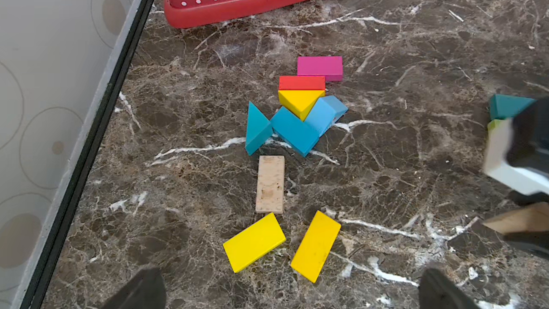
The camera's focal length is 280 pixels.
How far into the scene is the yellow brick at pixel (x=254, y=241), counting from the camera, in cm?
Around 29.5 cm
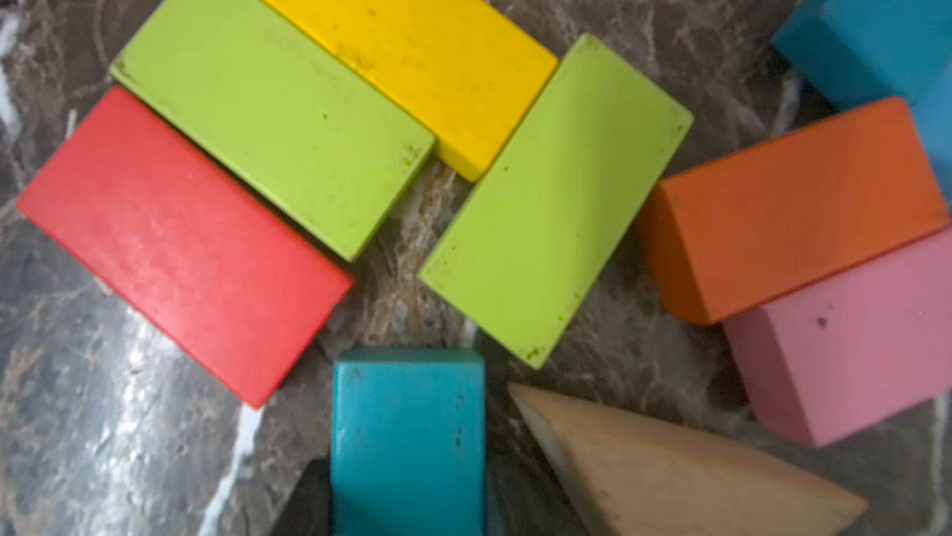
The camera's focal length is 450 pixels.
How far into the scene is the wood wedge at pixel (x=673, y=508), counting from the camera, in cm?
Around 7.4 cm
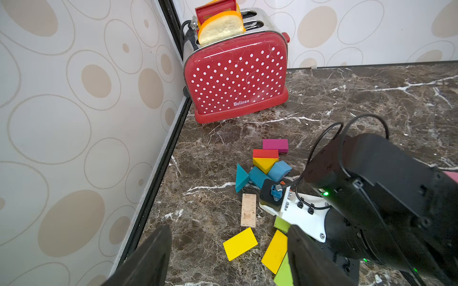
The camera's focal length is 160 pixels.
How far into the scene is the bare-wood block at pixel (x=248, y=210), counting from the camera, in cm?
Around 32.6 cm
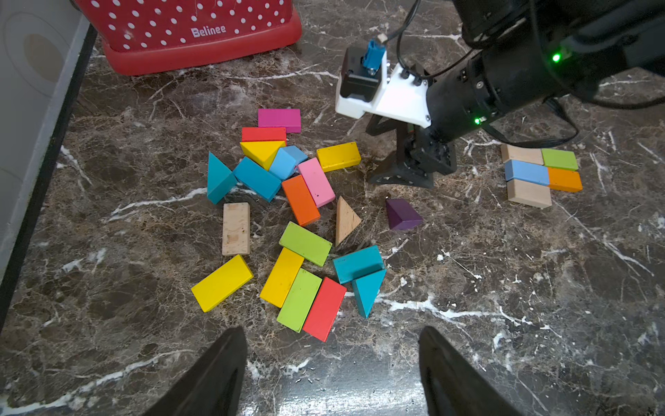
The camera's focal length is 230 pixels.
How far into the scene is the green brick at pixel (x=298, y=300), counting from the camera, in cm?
Around 26.7 cm
